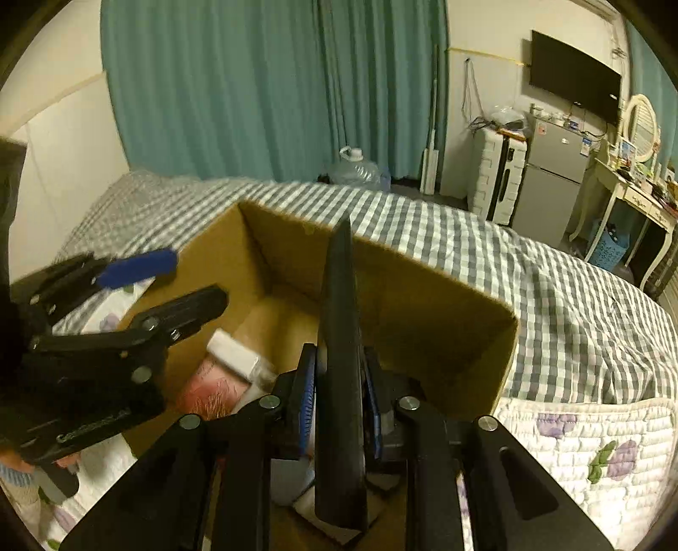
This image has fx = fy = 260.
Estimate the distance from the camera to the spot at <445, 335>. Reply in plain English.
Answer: Roughly 170 millimetres from the viewpoint.
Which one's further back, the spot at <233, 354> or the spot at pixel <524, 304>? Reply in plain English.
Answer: The spot at pixel <524, 304>.
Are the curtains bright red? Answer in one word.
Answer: No
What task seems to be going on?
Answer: Picking up or placing items in a cardboard box.
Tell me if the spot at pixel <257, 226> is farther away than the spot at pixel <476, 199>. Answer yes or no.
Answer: No
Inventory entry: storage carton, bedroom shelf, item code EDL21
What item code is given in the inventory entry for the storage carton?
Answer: The item code for the storage carton is EDL21.
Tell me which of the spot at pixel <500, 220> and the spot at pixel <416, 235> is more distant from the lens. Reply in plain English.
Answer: The spot at pixel <500, 220> is deeper.
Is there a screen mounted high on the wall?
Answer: Yes, in the upper right.
